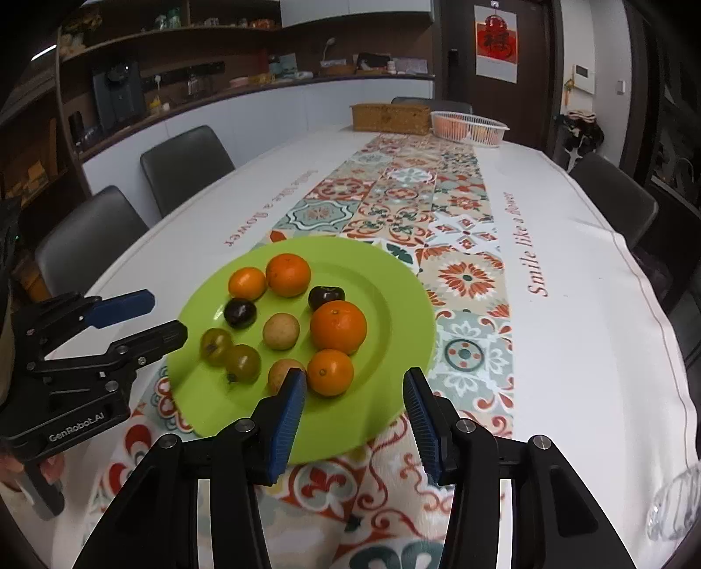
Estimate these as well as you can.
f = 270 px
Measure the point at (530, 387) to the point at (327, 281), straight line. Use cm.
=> 19.8
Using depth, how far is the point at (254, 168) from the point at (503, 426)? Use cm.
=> 68.5
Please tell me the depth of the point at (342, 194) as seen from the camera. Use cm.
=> 39.8
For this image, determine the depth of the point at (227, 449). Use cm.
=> 6.2
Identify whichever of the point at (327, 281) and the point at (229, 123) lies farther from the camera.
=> point at (229, 123)
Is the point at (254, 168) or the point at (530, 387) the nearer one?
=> point at (530, 387)
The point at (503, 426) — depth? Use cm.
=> 15.0
